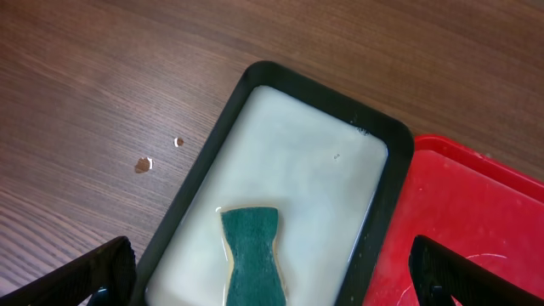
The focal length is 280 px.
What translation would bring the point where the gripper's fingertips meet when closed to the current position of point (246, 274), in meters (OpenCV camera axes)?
(-0.022, 0.074, 0.149)

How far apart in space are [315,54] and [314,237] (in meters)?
0.215

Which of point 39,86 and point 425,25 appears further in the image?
point 425,25

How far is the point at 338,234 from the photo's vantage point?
0.285 metres

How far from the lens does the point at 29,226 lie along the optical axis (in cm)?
26.6

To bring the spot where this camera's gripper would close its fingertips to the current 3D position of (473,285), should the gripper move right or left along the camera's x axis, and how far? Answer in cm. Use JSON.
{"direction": "right", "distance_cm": 4.9}

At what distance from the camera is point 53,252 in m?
0.262

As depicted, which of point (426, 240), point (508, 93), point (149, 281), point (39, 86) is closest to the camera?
point (426, 240)

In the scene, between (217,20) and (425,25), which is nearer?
(217,20)

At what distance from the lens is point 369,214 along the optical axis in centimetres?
29.0

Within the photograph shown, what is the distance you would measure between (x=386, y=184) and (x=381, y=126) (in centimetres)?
6.2

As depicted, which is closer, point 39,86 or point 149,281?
point 149,281

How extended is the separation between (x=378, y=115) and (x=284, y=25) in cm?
16.8

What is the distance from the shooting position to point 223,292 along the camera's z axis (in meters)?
0.264

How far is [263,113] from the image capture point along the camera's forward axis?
0.309m

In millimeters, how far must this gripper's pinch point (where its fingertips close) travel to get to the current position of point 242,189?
196

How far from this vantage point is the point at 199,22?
1.107 ft

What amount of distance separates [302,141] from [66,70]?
0.277m

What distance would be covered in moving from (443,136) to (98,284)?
13.21 inches

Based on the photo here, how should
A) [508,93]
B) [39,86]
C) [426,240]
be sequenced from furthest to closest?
[508,93], [39,86], [426,240]

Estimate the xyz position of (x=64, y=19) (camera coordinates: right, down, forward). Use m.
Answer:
(-0.246, -0.159, 0.323)

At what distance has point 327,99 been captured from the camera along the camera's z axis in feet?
0.959

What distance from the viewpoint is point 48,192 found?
0.275 m

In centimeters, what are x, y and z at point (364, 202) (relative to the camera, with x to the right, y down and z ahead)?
(9.8, 5.2, 29.5)

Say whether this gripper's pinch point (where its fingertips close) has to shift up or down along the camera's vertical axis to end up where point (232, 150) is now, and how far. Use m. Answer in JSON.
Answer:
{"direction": "up", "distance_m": 0.038}

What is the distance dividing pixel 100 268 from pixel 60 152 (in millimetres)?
272

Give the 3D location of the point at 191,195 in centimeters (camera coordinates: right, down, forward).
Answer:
(-8.1, 4.1, 27.6)
